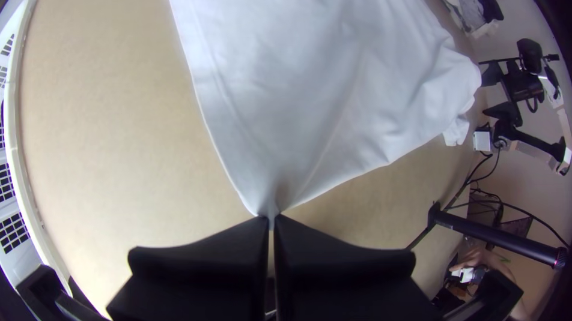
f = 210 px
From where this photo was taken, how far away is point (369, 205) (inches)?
10.4 in

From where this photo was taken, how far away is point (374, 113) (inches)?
10.2 in

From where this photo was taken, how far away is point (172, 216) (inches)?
7.1 in

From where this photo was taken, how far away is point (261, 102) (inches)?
8.2 in

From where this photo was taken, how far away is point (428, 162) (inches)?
12.3 in

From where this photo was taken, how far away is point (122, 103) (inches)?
6.1 in

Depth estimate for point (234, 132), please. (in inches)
7.8 in

